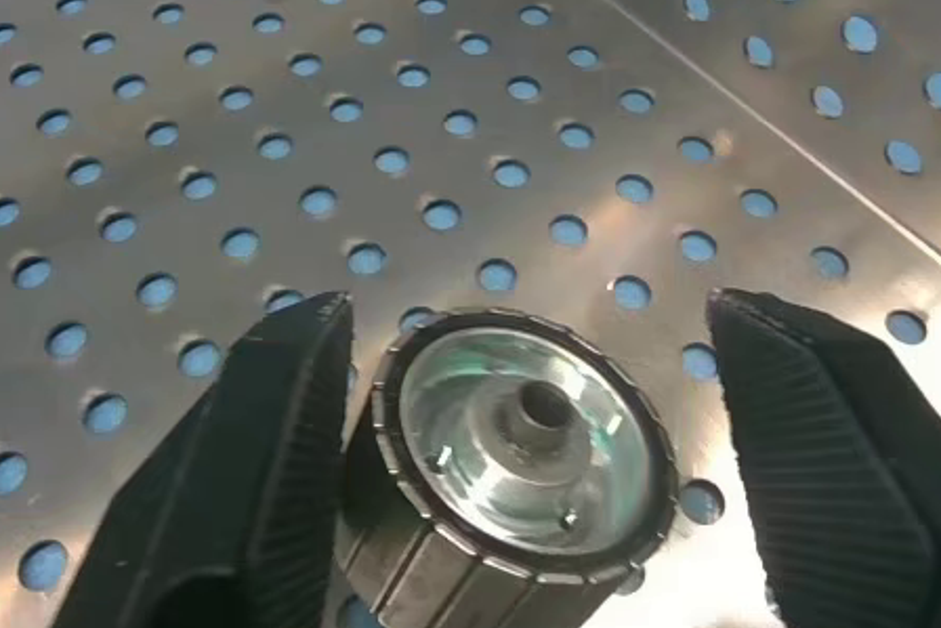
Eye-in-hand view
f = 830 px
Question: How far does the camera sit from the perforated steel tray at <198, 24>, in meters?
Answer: 0.189 m

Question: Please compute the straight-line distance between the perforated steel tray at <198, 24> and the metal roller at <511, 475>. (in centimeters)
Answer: 13.5 cm

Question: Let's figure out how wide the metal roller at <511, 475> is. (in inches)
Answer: 1.7 in

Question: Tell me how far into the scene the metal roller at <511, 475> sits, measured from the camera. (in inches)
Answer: 3.8 in

